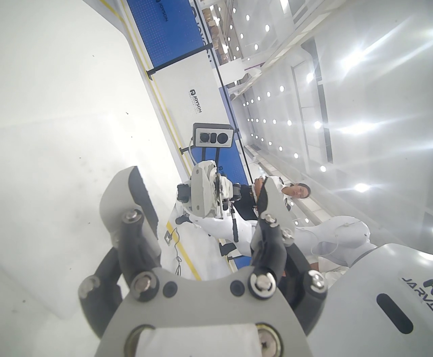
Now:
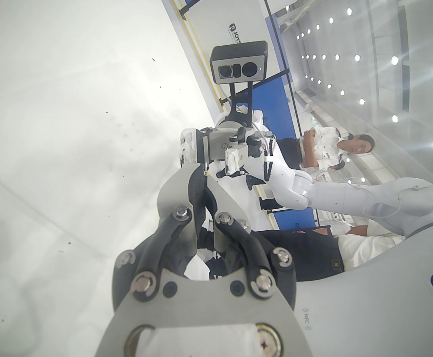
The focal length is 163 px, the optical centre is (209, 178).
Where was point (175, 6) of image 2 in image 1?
[143, 67]
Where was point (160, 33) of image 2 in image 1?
[134, 92]
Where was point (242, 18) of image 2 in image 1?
[201, 86]
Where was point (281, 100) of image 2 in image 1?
[233, 153]
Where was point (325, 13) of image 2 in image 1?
[264, 89]
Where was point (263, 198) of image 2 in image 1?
[222, 243]
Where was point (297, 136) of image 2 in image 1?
[249, 183]
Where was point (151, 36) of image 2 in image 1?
[126, 94]
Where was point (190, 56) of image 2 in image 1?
[154, 110]
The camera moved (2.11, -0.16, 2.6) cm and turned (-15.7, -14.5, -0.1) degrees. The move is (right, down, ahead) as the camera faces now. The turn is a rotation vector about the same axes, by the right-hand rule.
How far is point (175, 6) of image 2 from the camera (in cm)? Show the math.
In image 1: (143, 67)
Lens distortion: too large to triangulate
Depth by eye ≈ 223.2 cm
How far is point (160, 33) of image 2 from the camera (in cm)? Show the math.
In image 1: (134, 92)
Lens distortion: too large to triangulate
Depth by eye ≈ 42.5 cm
